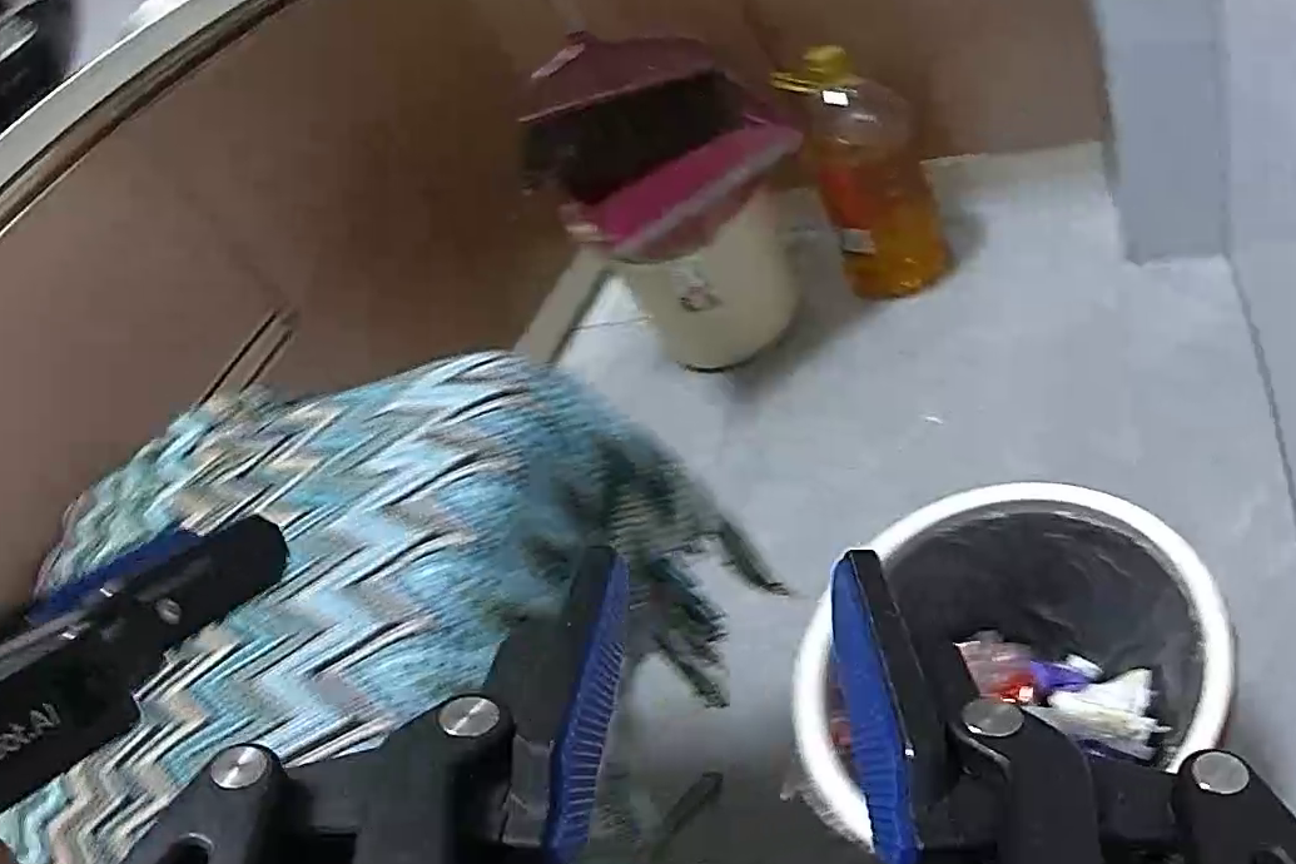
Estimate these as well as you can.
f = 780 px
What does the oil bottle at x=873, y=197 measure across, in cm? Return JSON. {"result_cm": 15}
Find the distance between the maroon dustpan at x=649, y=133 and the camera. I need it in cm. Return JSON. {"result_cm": 94}
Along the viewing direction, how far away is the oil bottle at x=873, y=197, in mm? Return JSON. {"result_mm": 977}
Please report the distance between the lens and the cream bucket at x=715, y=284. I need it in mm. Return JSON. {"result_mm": 995}
